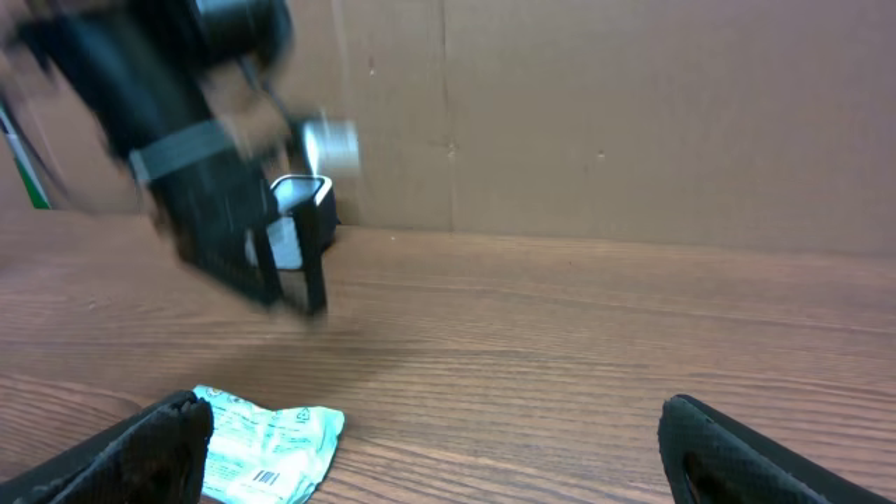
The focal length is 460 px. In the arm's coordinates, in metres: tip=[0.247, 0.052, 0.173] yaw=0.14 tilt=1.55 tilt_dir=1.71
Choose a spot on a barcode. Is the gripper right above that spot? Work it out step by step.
Barcode: at (266, 476)
Where the gripper would land: below the picture
Error right in the picture ~ -0.117 m
Error up in the picture ~ 0.120 m
Picture right, in the arm's axes = (cos(yaw), sin(yaw)) = (cos(0.14), sin(0.14)) = (0.990, 0.140)
Picture up, in the arm's axes = (-sin(yaw), cos(yaw)) = (-0.140, 0.990)
Move = error right * picture right + error up * picture up = -0.117 * (0.990, 0.140) + 0.120 * (-0.140, 0.990) = (-0.133, 0.102) m
Goal = tip + move = (0.247, 0.052) + (-0.133, 0.102) = (0.114, 0.154) m
Distance to move = sqrt((-0.133)**2 + 0.102**2) = 0.168 m
Lined up (within 0.02 m)? 0.168 >= 0.02, so no
